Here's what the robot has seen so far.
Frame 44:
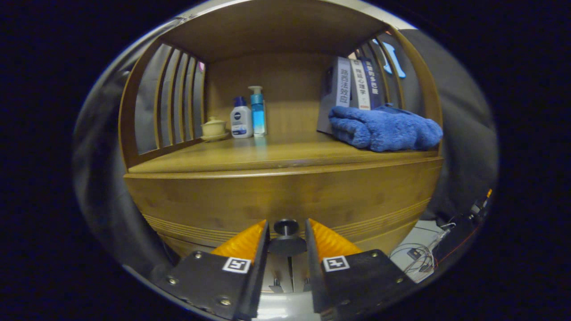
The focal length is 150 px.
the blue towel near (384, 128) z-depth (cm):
14.1
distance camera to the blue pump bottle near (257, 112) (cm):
39.5
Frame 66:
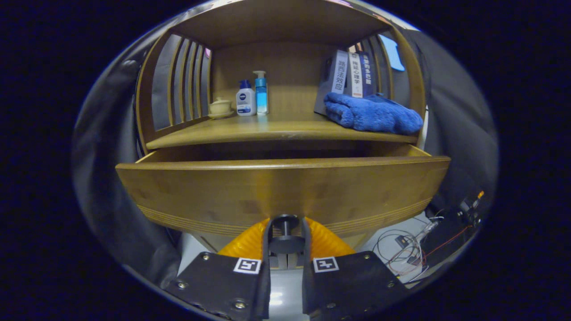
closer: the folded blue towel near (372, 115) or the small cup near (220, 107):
folded blue towel
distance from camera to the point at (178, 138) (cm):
18.8
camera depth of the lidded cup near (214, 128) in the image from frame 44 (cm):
37.1
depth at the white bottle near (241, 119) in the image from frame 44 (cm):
38.0
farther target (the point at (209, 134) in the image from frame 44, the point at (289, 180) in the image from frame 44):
point at (209, 134) in the image from frame 44
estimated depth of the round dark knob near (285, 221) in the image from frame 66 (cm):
13.5
